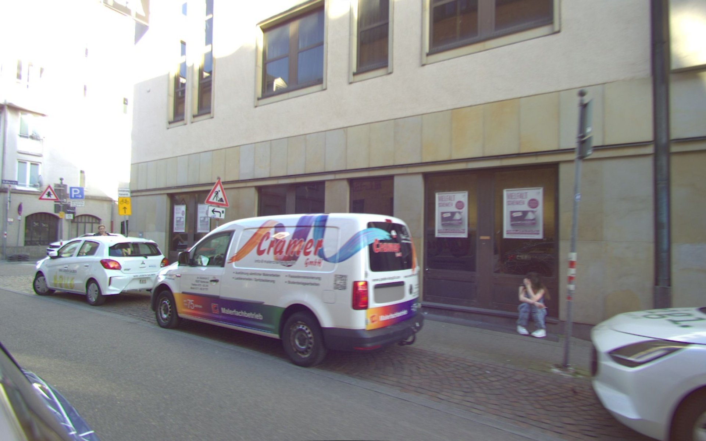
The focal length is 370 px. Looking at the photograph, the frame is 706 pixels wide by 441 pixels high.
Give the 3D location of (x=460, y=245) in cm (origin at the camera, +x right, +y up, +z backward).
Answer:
(216, -49, -702)

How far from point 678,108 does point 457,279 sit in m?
4.11

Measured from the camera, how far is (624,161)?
18.3 ft

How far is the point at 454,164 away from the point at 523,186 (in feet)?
4.17

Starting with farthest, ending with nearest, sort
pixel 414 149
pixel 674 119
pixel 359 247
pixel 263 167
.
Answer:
pixel 263 167, pixel 414 149, pixel 674 119, pixel 359 247

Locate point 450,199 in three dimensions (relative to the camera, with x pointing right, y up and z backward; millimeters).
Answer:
(2013, 377, -7137)

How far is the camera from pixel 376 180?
8085 mm

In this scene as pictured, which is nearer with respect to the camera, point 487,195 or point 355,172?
point 487,195

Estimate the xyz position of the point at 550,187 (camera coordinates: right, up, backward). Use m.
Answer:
(3.34, 0.51, -6.04)

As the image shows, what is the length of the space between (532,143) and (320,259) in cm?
436

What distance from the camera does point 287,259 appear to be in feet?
14.9

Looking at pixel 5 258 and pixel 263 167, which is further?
pixel 5 258

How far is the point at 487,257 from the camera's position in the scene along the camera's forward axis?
674 cm

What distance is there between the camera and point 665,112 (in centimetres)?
533

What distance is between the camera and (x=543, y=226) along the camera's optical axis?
20.5ft

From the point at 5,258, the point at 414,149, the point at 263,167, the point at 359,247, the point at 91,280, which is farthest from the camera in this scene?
the point at 5,258

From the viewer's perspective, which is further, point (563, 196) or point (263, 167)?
point (263, 167)

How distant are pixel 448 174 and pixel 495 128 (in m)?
1.15

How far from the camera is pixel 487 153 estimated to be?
21.8 ft

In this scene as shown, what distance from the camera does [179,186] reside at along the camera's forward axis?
38.9 ft

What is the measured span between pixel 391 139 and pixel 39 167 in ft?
73.9

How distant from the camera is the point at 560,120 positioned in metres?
6.05

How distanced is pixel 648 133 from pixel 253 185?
833cm
